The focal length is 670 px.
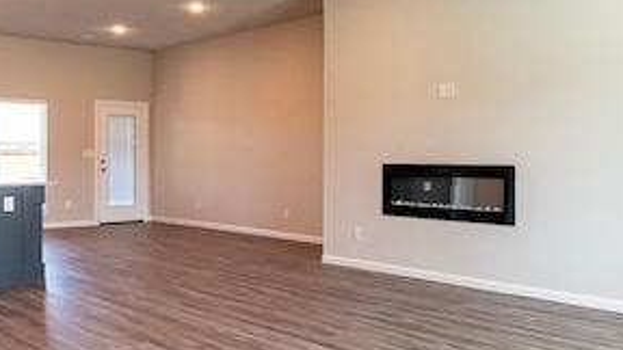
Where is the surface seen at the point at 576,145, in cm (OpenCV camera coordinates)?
(202, -22, 523)

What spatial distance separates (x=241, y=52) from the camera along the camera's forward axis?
991 centimetres

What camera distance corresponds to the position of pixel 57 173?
10.5m

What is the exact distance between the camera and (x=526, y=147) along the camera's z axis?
552 centimetres

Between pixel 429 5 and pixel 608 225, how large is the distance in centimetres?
250

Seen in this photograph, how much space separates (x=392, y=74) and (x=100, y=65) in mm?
6270

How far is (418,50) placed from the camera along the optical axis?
6.27 meters

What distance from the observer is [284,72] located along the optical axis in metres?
9.20

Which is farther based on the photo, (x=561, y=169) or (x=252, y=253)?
(x=252, y=253)

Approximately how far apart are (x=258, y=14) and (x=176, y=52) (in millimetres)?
2975

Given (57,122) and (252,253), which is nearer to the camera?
(252,253)

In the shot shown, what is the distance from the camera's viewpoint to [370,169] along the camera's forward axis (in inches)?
264

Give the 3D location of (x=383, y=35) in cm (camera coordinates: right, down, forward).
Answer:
(69, -135, 657)

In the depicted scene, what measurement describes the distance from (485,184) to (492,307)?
1.15 meters

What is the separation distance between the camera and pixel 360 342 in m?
4.07

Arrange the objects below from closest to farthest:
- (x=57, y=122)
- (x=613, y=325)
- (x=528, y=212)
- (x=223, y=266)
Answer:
1. (x=613, y=325)
2. (x=528, y=212)
3. (x=223, y=266)
4. (x=57, y=122)

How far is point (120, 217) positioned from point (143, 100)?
2.07m

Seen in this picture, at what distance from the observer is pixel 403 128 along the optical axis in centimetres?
640

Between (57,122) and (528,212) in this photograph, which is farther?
(57,122)

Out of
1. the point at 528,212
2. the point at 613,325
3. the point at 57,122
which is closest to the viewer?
the point at 613,325

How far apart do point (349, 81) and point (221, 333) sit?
347 centimetres

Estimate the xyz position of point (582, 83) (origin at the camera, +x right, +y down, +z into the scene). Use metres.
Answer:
(2.05, -0.69, 5.19)

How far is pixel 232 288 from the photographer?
5.72 metres
